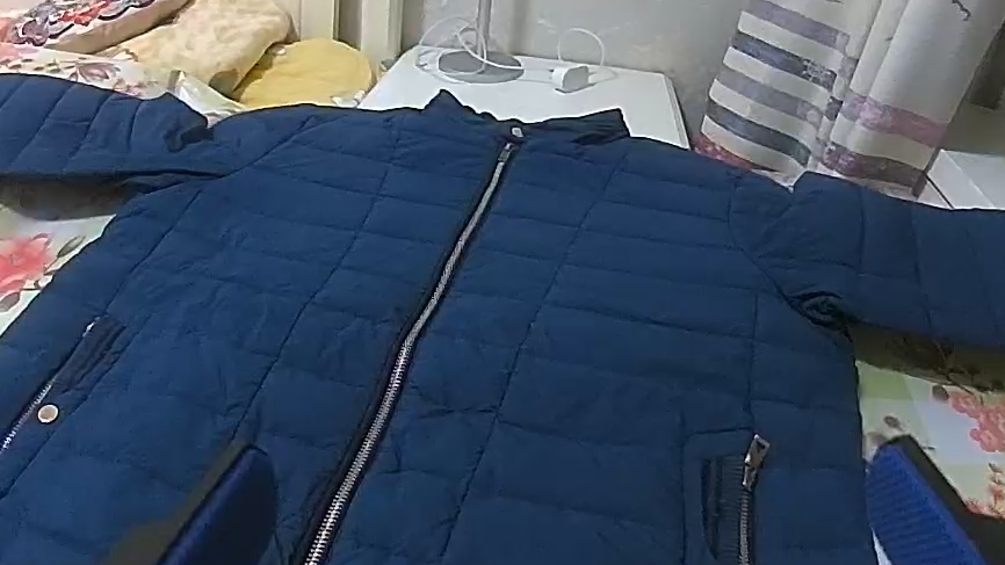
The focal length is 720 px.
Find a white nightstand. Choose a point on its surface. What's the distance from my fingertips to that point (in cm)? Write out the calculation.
Where the fingertips would meet: pixel (580, 444), depth ≈ 12.9 cm
White nightstand: pixel (643, 93), depth ≈ 126.6 cm
Ahead = object depth - fingertip depth = 126.6 - 12.9 = 113.7 cm
Right of the fingertips ≈ 12.2 cm
Down from the fingertips ≈ -31.1 cm
Total distance = √(ahead² + right² + down²) = √(113.7² + 12.2² + (-31.1)²) = 118.5 cm
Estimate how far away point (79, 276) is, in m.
0.396
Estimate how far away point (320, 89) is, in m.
1.138
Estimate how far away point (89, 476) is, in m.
0.275
